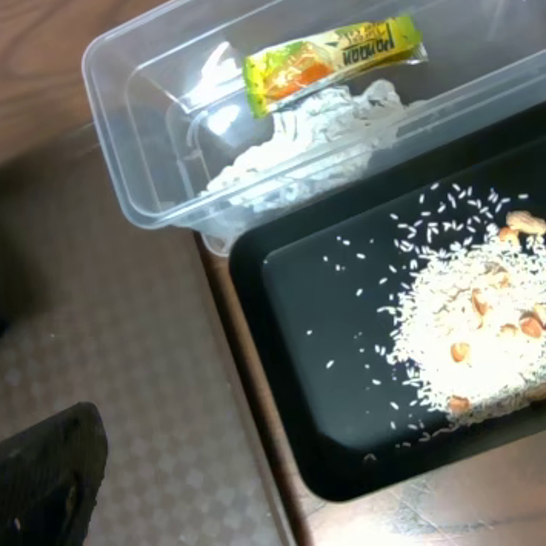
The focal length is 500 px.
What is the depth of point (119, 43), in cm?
30.8
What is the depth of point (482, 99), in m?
0.286
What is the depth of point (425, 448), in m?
0.339
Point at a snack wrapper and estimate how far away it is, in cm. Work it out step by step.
Pixel: (299, 66)
Opposite edges: (246, 88), (418, 30)
Size in the image = sqrt((418 - 246)^2 + (88 - 30)^2) = 182 px
Actual size: about 13.5 cm
Depth = focal length * actual size / size in the image = 500 * 13.5 / 182 = 37.1 cm
